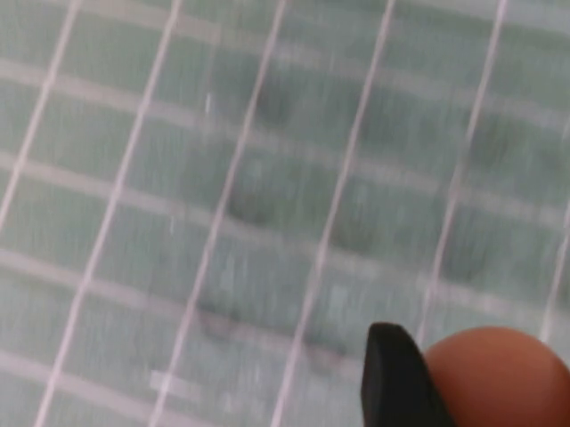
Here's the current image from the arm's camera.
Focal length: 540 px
**Question:** Okay, how far behind the egg at pixel 499,378 does the spot at 101,128 sit in centimetres?
**Answer:** 14.4 centimetres.

**Question:** How far off is the spot at 191,397 from whoever took this picture in centimetres?
**Answer:** 22.2 centimetres.

**Question:** need distance the egg at pixel 499,378 to the spot at 85,92
[centimetres]
**Answer:** 21.5 centimetres.

**Question:** What's the depth of the spot at 521,59 in this frame in centimetres?
**Answer:** 23.4 centimetres.

**Question:** What is the Euclidean distance between the spot at 191,397 and the spot at 458,166 in centimetres?
**Answer:** 14.7 centimetres.

**Question:** What's the straight distance from the spot at 42,145 over to the spot at 521,59 in centimetres?
**Answer:** 21.4 centimetres.

**Question:** For this image, determine the depth of the spot at 85,92. [centimetres]
**Answer:** 24.7 centimetres.

